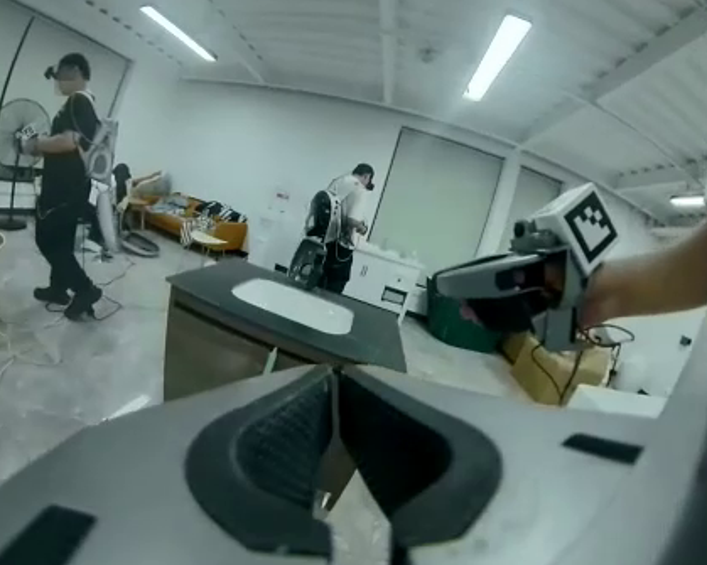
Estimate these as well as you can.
What's the 3D distance point column 260, row 191 to point column 166, row 220, in meters?
Answer:
1.54 metres
Please report the distance between the lens and point column 490, row 22. Answer in meters.
Answer:
1.26 metres
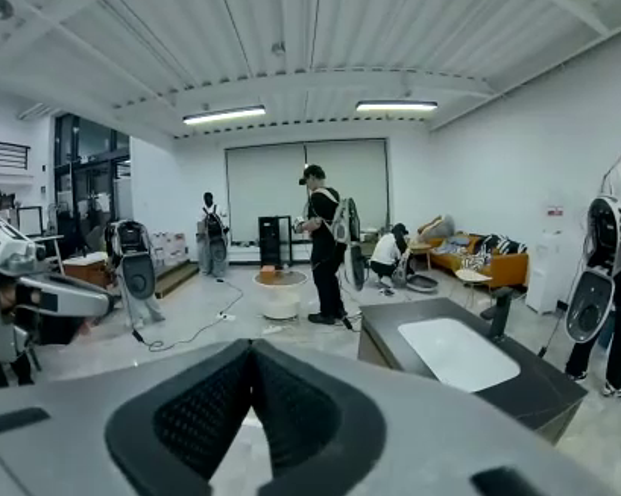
What's the 3D distance point column 198, row 32 to point column 316, row 32, in meters?
Answer:
1.15 metres
Please report the distance between the lens and point column 199, row 17. Answer in meters.
Answer:
1.24 metres
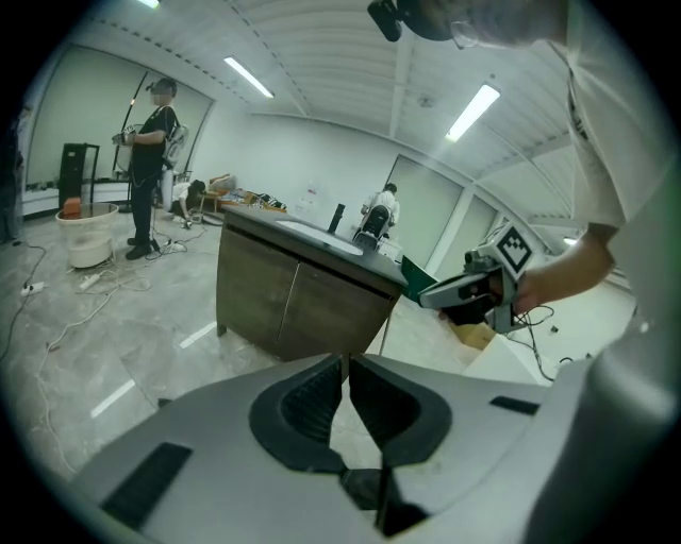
What's the 3D distance point column 412, row 164 to point column 483, row 337, in meters?
Answer:
3.51 metres
Please report the distance between the lens and point column 421, row 282. Answer in meters.
Answer:
2.76 metres
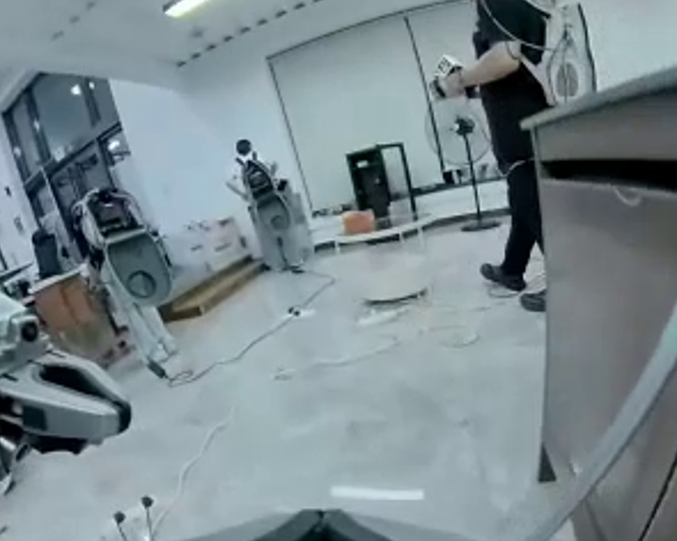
What's the 3D distance point column 37, row 535 to point column 180, row 46, in meters?
Answer:
4.95 metres
Please report the distance between the lens and point column 180, row 46. Answer in meters.
Answer:
3.88 metres
